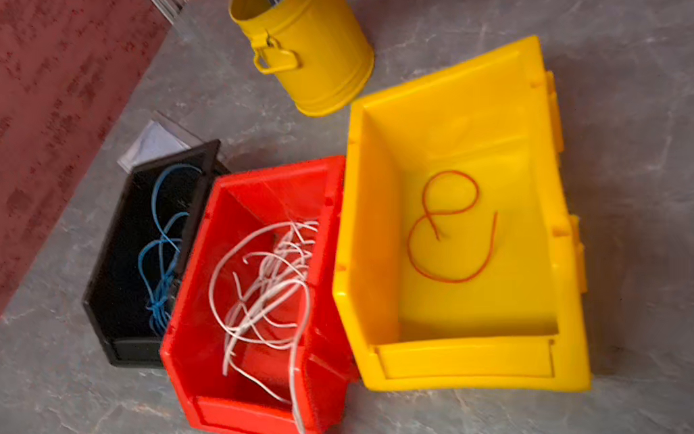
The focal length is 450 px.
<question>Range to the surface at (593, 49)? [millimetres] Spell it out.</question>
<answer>Three hundred sixty-six millimetres.</answer>
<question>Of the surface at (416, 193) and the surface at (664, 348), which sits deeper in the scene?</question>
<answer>The surface at (416, 193).</answer>
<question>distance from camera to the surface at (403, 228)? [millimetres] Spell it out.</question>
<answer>Three hundred fifty-six millimetres.</answer>
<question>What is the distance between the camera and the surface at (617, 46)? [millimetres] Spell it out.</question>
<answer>Three hundred fifty-nine millimetres.</answer>
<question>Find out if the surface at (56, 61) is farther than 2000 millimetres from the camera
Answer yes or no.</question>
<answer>No.</answer>
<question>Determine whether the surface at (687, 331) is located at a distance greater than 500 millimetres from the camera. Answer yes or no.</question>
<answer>No.</answer>
